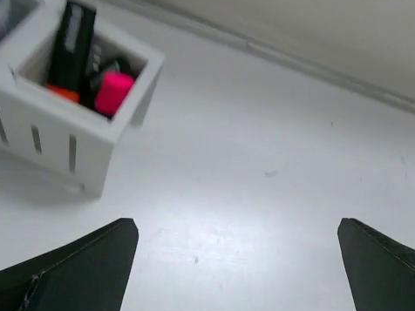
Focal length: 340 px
How far does the arm still need to advance before the fingertips are even with the white slatted box at pixel <55, 144> (mm)? Digits only.
Answer:
134
Lateral shift needed to align the end effector with the white slatted box at pixel <55, 144> (mm)? Digits only. Use signs: + is right.
Answer:
-162
